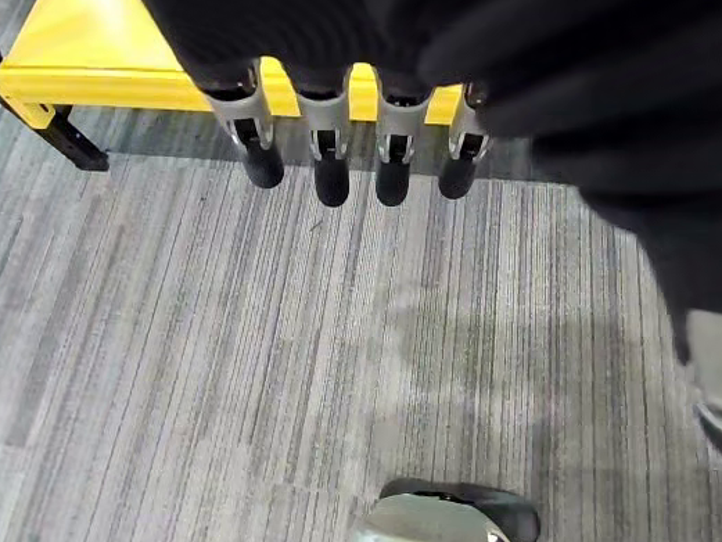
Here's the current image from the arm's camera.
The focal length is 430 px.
The image puts the spot at pixel [438, 327] at a depth of 23.2 inches.
The real-world distance between the spot at pixel [459, 333] and the spot at pixel [438, 327] is approximately 1.1 inches.
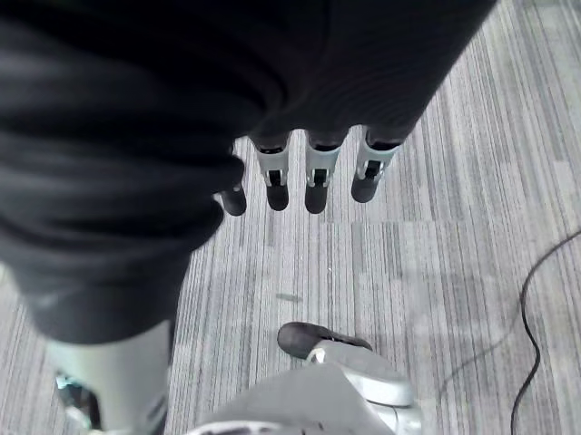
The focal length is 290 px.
The image puts the spot at pixel [290, 308] at a depth of 24.3 inches.
The real-world distance between the spot at pixel [458, 97] and the spot at pixel [207, 321] is approximately 31.5 inches.
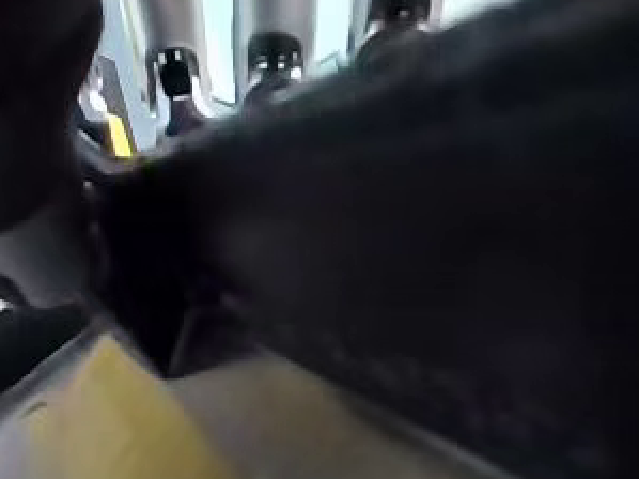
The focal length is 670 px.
The image puts the spot at pixel [26, 178] at a depth of 3.1 inches.
The real-world distance between the spot at pixel [255, 214] and the spot at pixel [227, 390] is approximately 1.4 inches.
